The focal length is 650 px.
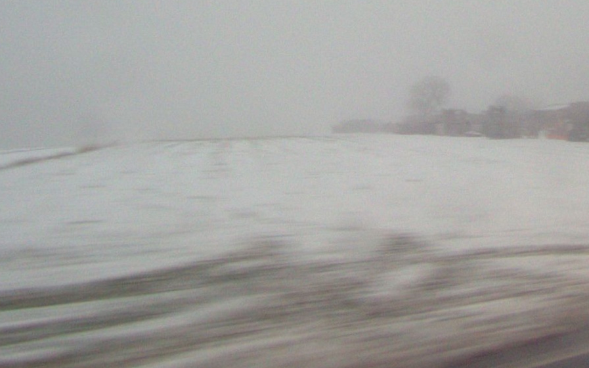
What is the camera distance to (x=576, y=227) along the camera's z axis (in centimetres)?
846

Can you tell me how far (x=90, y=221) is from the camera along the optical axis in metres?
9.96

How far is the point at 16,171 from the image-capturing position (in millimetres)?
18300

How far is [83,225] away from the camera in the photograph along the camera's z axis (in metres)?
9.58

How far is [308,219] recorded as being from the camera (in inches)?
412
